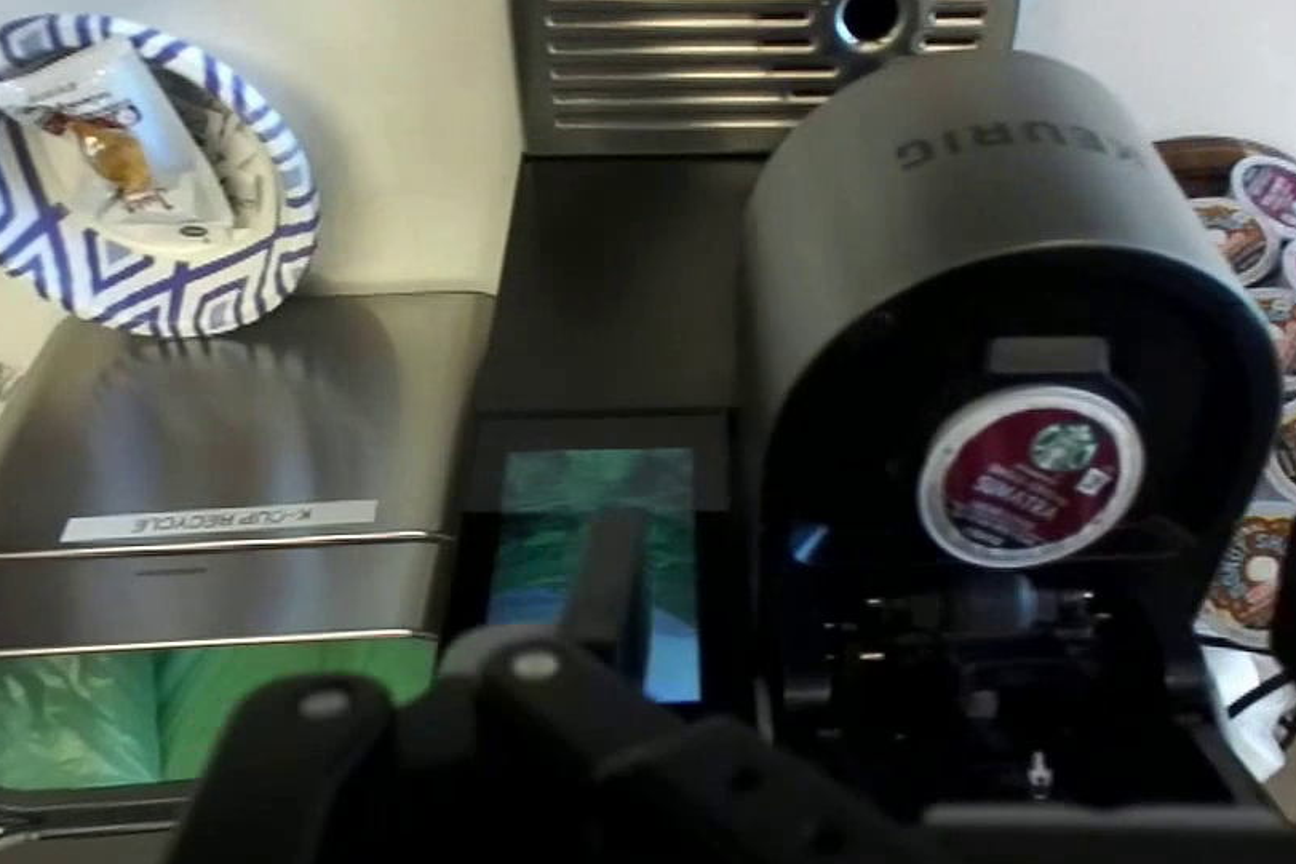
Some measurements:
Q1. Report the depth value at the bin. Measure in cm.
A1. Roughly 49.3 cm from the viewpoint.

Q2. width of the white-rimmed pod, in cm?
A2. Something like 5.1 cm.

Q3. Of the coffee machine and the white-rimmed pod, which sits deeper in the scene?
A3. The coffee machine, by depth.

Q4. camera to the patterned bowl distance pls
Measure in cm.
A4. Around 48.5 cm.

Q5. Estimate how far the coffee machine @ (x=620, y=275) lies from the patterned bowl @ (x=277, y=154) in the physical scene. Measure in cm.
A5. Looks like 17.0 cm.

